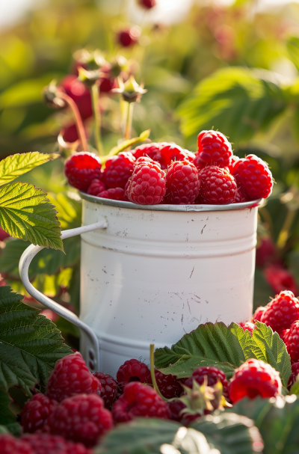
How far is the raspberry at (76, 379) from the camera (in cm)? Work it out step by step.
Endpoints: (46, 384), (100, 384)
Actual size ≈ 2.2 cm
Size in the image = 100 - 46 = 54 px
Focal length ≈ 1400 px
Depth = focal length · actual size / size in the image = 1400 · 2.2 / 54 = 57.0 cm
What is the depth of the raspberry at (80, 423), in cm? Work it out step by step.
Endpoints: (47, 420), (112, 420)
Actual size ≈ 2.6 cm
Size in the image = 112 - 47 = 65 px
Depth = focal length · actual size / size in the image = 1400 · 2.6 / 65 = 56.0 cm
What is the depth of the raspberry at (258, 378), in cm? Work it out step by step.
Endpoints: (229, 385), (281, 385)
Actual size ≈ 2.1 cm
Size in the image = 281 - 229 = 52 px
Depth = focal length · actual size / size in the image = 1400 · 2.1 / 52 = 56.5 cm
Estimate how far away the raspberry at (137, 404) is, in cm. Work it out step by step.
Endpoints: (111, 409), (169, 409)
Actual size ≈ 2.3 cm
Size in the image = 169 - 111 = 58 px
Depth = focal length · actual size / size in the image = 1400 · 2.3 / 58 = 55.5 cm
